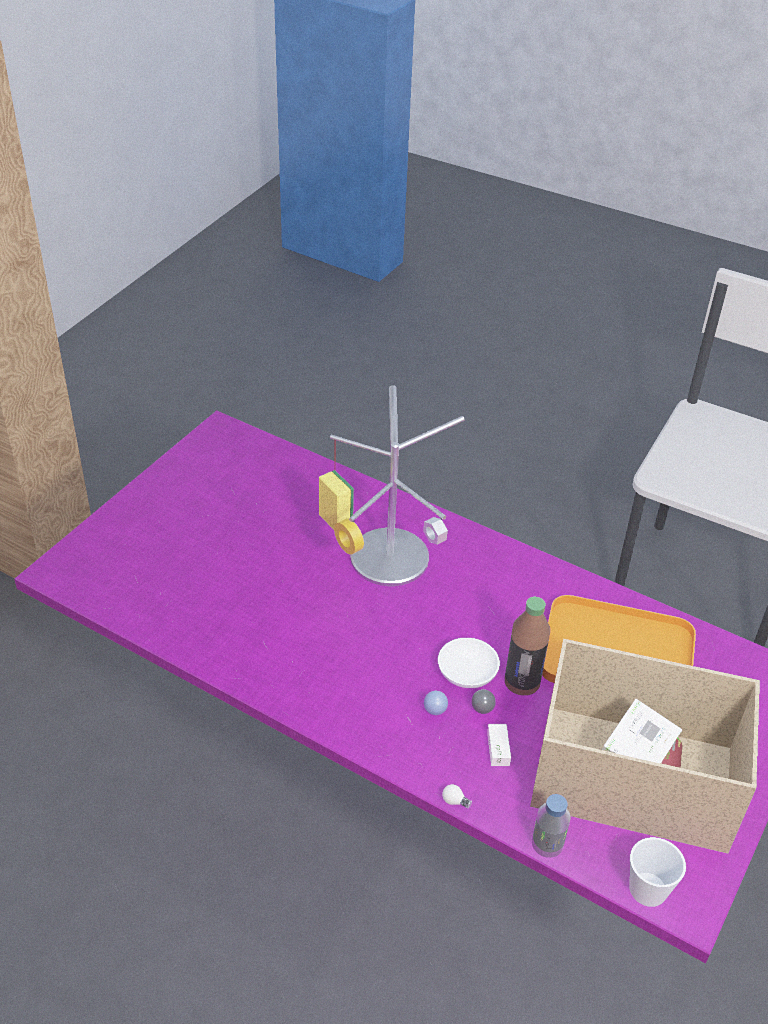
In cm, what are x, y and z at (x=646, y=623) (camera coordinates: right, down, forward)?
(46.6, 19.8, 209.0)

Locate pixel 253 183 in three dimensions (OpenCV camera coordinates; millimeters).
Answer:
(-531, -1338, 4795)

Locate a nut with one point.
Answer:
[435, 530]

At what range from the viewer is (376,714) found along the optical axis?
192.9cm

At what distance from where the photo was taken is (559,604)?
2117 millimetres

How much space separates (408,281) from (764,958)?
2698mm

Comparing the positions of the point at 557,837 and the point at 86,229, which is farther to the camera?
the point at 86,229

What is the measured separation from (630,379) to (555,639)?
6.821 feet

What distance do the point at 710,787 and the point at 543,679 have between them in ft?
1.288

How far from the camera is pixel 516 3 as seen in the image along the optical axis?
4499 millimetres

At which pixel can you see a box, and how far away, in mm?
(643, 734), 1783 mm

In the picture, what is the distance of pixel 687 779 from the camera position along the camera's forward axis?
167.0cm

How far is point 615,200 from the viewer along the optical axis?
4.787 meters

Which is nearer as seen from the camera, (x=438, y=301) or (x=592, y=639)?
(x=592, y=639)

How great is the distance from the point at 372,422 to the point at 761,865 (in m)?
1.779

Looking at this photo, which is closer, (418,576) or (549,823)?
(549,823)

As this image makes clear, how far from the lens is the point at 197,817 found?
2.671 meters

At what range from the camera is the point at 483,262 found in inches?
176.16

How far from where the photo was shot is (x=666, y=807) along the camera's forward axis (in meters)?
1.724
